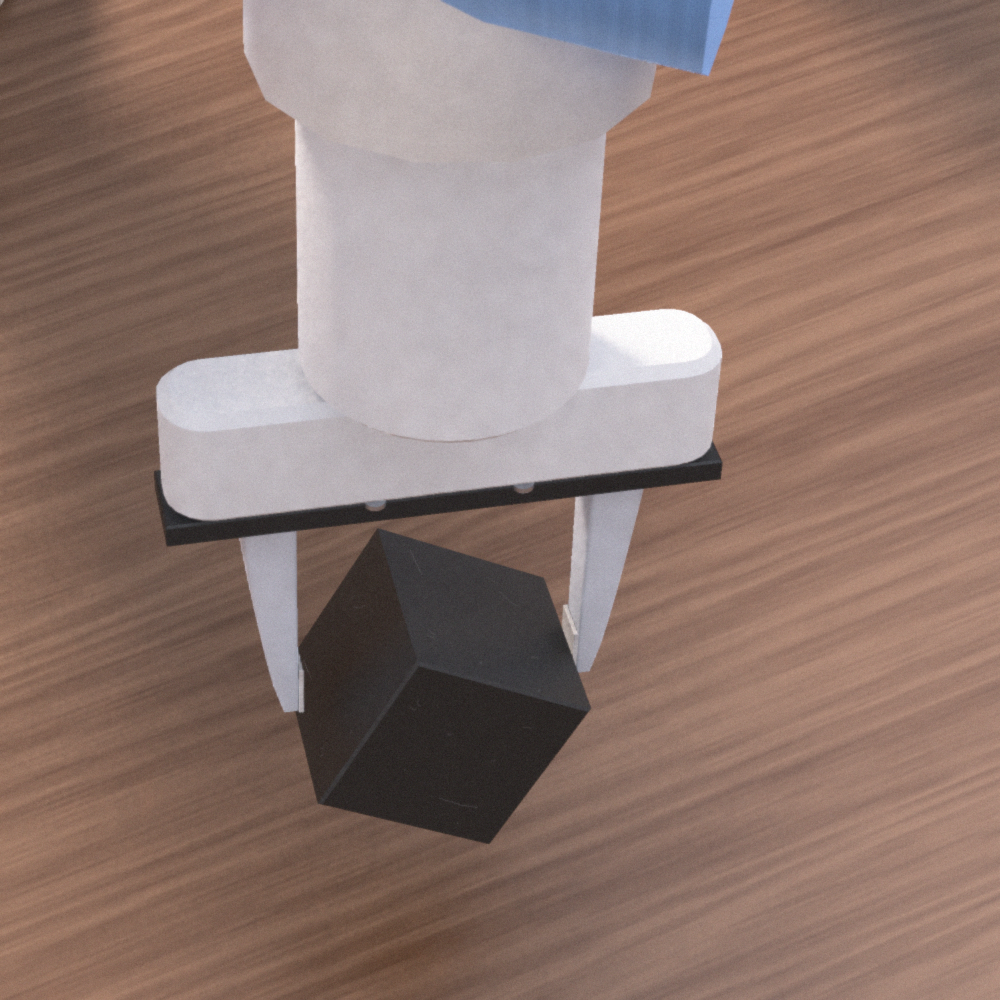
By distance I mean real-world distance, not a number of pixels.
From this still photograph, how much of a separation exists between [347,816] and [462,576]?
0.403 ft

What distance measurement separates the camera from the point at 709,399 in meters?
0.59

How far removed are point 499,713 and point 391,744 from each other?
0.086 feet

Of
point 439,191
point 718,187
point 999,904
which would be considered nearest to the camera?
point 439,191

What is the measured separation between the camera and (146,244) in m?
0.82

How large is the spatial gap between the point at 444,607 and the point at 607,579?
3.9cm

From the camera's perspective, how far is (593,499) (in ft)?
1.98

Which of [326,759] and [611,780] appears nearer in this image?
[326,759]

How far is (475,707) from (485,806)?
0.04m

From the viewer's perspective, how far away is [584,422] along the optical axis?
0.58 m

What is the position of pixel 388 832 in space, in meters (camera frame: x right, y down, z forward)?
(-0.031, 0.093, 0.731)

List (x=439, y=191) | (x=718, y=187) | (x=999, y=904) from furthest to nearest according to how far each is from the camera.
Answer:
(x=718, y=187)
(x=999, y=904)
(x=439, y=191)

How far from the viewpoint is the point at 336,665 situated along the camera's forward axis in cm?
63.3

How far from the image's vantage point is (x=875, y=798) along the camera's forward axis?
2.433ft

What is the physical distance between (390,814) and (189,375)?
127 millimetres

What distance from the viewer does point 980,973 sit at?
718 mm

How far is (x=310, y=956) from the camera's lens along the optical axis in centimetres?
71.2

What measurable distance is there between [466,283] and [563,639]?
142 millimetres

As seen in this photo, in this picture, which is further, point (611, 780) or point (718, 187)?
point (718, 187)

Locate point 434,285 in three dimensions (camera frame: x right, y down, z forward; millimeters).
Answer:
(-13, -43, 523)

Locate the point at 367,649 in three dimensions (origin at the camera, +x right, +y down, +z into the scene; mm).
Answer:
(-31, 35, 621)

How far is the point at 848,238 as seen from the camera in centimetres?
83.5

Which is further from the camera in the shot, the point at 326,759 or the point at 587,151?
the point at 326,759
